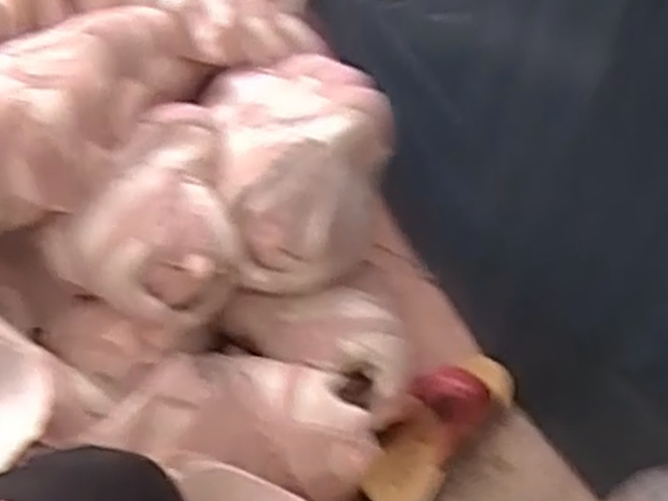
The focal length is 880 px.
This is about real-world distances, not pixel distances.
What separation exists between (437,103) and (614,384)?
361 mm

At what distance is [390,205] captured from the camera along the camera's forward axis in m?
1.08

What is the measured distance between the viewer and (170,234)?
802 mm

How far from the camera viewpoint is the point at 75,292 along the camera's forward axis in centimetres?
94.3

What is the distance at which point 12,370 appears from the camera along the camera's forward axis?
745mm

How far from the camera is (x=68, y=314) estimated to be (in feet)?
3.09

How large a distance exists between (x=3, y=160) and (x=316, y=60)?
0.37 meters

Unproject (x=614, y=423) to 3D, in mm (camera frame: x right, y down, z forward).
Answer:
(276, 176, 870)

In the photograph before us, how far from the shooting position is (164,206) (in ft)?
2.69

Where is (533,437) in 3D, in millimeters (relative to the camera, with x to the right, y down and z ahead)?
(217, 209, 955)

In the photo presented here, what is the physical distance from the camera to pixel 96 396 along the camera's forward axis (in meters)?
0.78

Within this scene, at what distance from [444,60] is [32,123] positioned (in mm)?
444

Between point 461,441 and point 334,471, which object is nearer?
point 334,471

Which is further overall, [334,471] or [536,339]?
[536,339]

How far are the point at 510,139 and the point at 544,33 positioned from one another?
106mm

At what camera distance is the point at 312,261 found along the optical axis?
33.61 inches

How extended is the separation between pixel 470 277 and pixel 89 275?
1.348 feet

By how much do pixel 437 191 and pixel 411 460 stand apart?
0.30 meters

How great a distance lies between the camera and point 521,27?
2.874 ft

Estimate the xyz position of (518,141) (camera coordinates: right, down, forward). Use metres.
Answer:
(0.177, -0.102, 0.879)
